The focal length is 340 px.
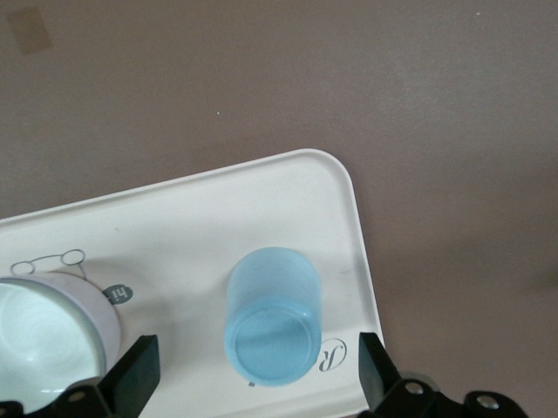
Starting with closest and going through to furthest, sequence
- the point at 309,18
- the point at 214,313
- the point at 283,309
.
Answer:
the point at 283,309 → the point at 309,18 → the point at 214,313

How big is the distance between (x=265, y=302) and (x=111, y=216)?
15.0 cm

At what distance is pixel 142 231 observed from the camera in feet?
0.859

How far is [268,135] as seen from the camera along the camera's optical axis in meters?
0.257

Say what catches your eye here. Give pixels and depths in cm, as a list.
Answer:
- cup [273,327]: 18.9 cm

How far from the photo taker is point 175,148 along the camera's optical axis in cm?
25.6

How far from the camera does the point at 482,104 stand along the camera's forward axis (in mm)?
259

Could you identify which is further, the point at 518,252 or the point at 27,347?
the point at 518,252

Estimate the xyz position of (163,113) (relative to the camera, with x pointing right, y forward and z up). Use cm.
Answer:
(-8.9, 25.3, 7.5)

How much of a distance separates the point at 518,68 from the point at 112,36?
0.306 m

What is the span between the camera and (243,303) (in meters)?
0.191

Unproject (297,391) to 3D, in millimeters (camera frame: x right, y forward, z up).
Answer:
(13, 282, -150)

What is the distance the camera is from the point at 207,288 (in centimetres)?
26.9

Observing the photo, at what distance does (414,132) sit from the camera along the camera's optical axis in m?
0.260

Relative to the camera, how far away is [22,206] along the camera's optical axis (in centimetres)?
25.8

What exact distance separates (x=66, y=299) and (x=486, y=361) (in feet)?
1.085

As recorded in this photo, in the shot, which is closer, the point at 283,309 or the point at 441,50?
the point at 283,309

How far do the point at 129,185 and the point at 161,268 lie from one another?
70 mm
